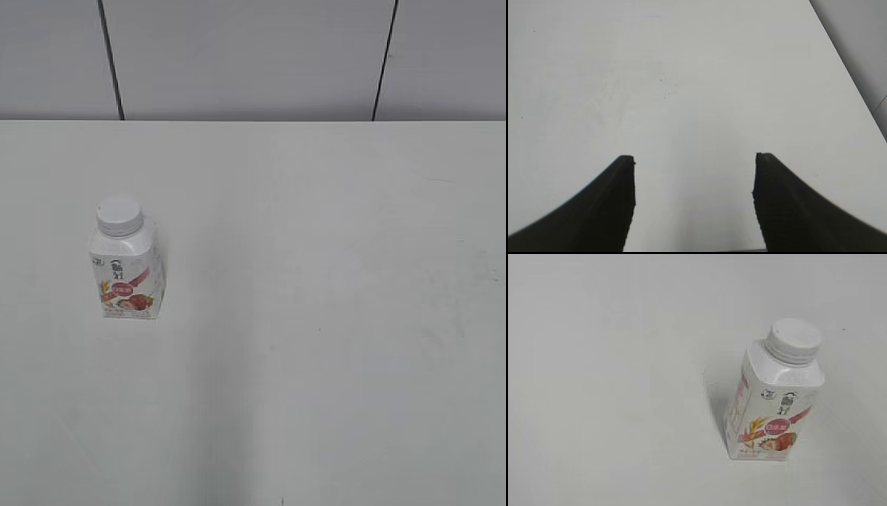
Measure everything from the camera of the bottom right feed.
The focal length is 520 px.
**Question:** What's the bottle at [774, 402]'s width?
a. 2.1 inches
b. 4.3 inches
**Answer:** a. 2.1 inches

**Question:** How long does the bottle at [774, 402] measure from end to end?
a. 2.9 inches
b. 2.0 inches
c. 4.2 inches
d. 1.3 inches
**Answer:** c. 4.2 inches

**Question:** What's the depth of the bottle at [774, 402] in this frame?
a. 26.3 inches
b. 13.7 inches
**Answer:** b. 13.7 inches

